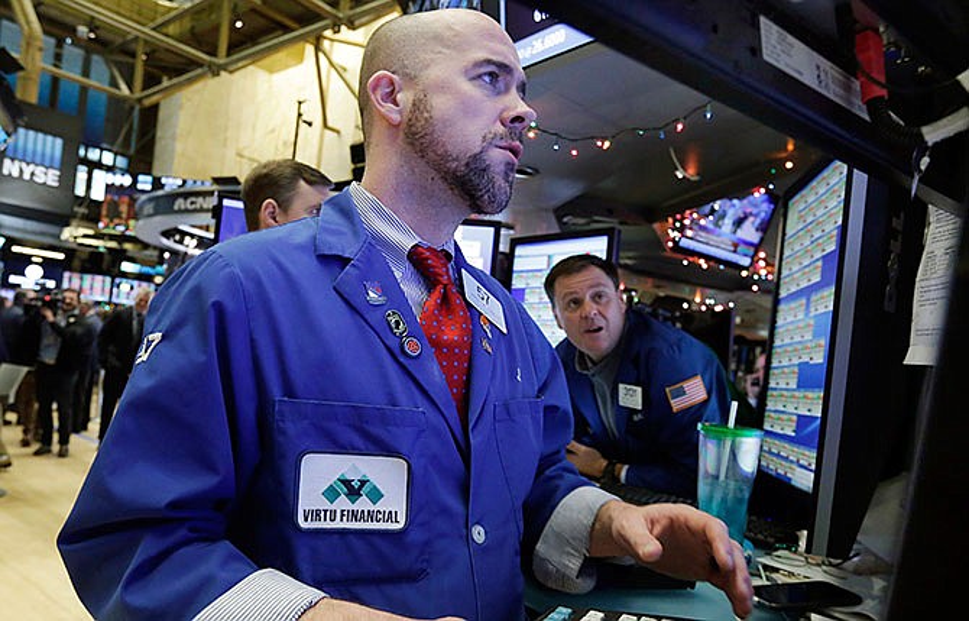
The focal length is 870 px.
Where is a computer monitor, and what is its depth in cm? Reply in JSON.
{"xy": [835, 358], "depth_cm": 110.2}
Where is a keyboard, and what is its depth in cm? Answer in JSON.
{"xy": [754, 523], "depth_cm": 134.1}
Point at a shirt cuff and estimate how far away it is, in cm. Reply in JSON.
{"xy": [569, 542], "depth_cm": 99.5}
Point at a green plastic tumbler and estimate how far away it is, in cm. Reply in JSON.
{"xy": [728, 472], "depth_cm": 117.5}
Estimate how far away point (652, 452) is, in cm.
173.1
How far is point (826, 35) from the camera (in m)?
0.795
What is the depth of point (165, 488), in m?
0.736
